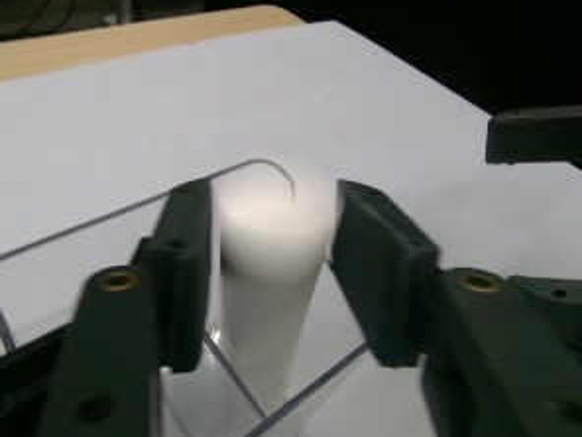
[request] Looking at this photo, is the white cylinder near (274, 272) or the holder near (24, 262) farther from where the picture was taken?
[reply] holder
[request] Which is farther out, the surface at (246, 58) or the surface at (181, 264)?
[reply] surface at (246, 58)
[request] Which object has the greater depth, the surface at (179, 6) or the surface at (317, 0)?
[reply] surface at (179, 6)
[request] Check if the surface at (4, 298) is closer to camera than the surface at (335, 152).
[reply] yes
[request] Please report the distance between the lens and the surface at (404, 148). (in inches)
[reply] 13.6
